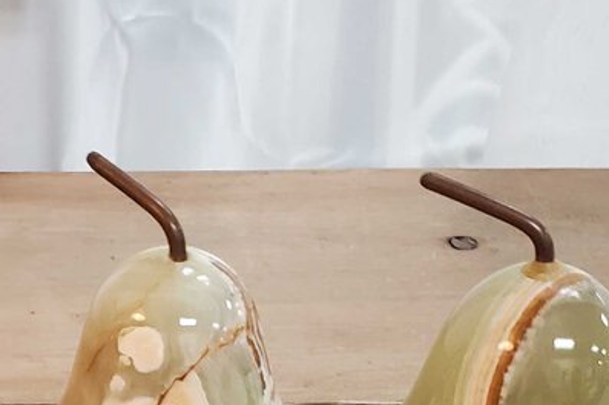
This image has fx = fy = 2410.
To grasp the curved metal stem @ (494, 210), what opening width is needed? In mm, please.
approximately 4 mm
